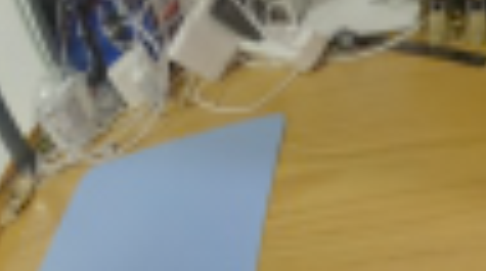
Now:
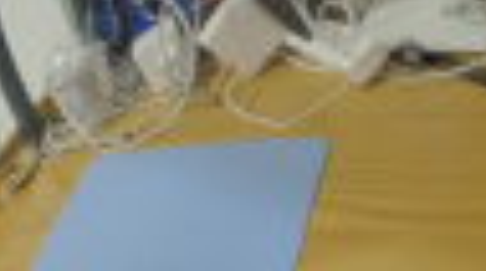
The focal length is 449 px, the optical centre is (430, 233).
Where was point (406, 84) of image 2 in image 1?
[345, 63]
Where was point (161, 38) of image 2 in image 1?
[133, 60]
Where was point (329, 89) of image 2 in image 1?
[282, 78]
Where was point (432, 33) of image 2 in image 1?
[362, 19]
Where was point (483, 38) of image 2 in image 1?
[405, 16]
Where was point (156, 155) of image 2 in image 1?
[142, 154]
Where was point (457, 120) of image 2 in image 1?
[389, 82]
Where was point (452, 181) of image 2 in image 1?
[387, 125]
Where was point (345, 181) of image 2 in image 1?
[301, 140]
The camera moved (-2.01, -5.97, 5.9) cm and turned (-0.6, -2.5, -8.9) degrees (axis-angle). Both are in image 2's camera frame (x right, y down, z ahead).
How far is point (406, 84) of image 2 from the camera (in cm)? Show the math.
Same point in image 1: (345, 63)
Lens distortion: too large to triangulate
Depth ≈ 38.0 cm
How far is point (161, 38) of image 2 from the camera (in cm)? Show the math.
Same point in image 1: (133, 60)
Lens distortion: too large to triangulate
Depth ≈ 38.8 cm
